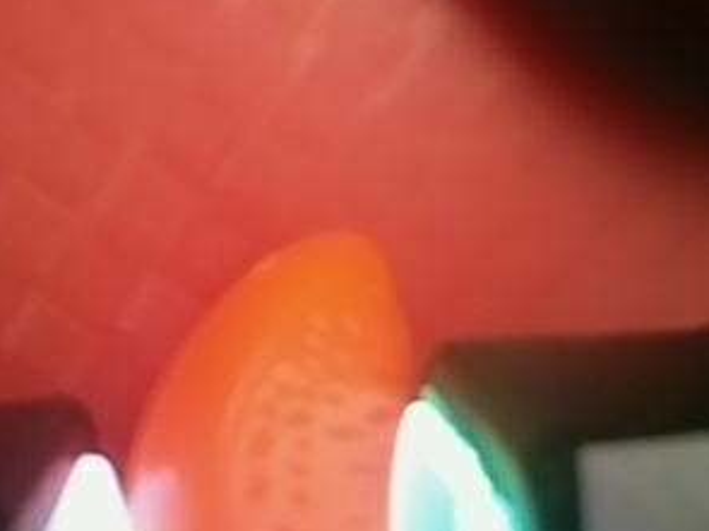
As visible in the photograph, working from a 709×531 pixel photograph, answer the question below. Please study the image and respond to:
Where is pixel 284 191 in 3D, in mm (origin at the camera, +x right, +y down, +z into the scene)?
(-7, -8, 82)

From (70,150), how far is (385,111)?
33mm

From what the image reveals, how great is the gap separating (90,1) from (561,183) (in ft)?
0.17

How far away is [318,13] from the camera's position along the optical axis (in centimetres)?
8.2

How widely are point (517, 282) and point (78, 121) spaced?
4.9 centimetres

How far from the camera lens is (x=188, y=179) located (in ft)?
0.27

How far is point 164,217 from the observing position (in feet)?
0.27

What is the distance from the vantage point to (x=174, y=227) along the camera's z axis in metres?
0.08

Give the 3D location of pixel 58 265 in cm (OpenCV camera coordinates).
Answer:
(-3.1, 0.0, 8.0)

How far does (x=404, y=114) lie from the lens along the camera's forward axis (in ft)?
0.27

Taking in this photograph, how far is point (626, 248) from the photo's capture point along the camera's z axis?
0.09 metres

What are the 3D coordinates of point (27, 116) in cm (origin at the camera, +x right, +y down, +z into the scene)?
(-3.4, -1.5, 8.0)

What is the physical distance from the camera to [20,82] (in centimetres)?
7.9

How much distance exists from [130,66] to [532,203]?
0.04 m

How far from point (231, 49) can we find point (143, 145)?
0.01m

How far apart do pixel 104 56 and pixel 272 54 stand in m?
0.02

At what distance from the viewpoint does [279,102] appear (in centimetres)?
8.2

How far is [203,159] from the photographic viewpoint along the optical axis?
81 millimetres
